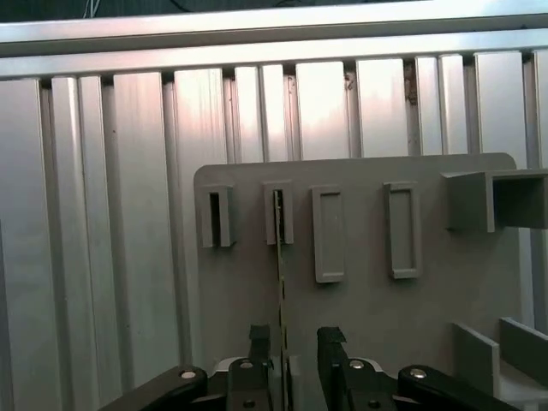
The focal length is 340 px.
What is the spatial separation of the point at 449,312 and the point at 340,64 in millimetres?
175

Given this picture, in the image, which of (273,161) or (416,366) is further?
(273,161)

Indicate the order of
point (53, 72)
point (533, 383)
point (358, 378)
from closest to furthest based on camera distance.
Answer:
point (358, 378) → point (533, 383) → point (53, 72)

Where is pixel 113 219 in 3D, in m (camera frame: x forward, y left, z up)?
(0.222, 0.104, -0.006)

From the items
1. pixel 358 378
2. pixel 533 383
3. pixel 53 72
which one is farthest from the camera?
pixel 53 72

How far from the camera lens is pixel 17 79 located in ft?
0.720

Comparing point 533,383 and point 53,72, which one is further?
point 53,72

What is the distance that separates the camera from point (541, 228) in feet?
0.607

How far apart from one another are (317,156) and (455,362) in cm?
15.9

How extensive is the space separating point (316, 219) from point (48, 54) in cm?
20.5

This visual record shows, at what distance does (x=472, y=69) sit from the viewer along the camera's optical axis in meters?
0.225

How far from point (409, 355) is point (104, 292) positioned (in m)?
0.202

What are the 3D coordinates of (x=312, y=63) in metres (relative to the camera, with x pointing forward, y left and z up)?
(0.222, -0.026, 0.096)

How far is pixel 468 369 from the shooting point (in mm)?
200

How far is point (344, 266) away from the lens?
0.207 meters

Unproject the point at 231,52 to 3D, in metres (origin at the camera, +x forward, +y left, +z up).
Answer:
(0.220, 0.027, 0.103)

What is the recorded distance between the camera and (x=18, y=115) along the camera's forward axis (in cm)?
21.9

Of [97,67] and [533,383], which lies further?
[97,67]

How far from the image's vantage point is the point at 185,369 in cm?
11.3

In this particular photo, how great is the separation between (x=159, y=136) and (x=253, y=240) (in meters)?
0.091

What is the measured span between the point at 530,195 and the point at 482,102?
7.3 cm

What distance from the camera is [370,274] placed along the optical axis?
0.704ft

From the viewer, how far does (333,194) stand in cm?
20.5
